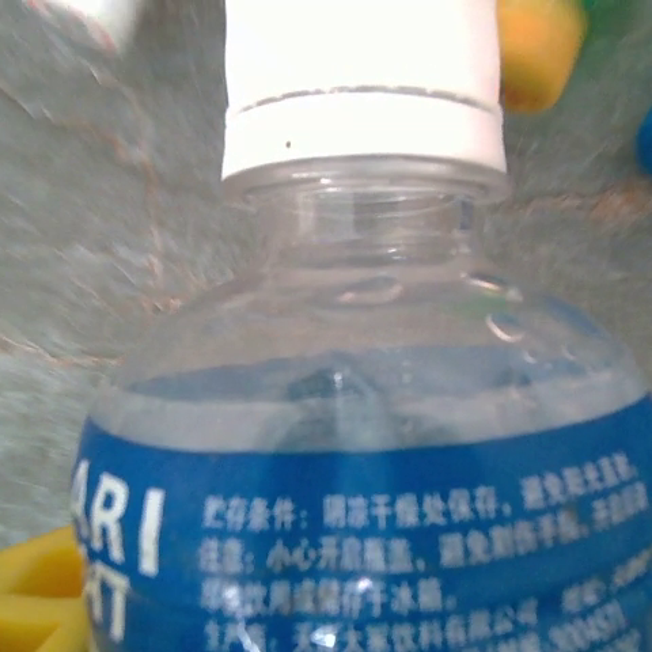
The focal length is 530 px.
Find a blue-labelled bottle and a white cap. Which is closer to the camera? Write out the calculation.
Blue-labelled bottle: at (376, 448), depth ≈ 5.0 cm
White cap: at (334, 78), depth ≈ 7.6 cm
Compare the depths: 5.0 < 7.6
Answer: blue-labelled bottle
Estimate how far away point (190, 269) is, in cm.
17.2
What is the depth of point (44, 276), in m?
0.18
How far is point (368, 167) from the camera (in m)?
0.08
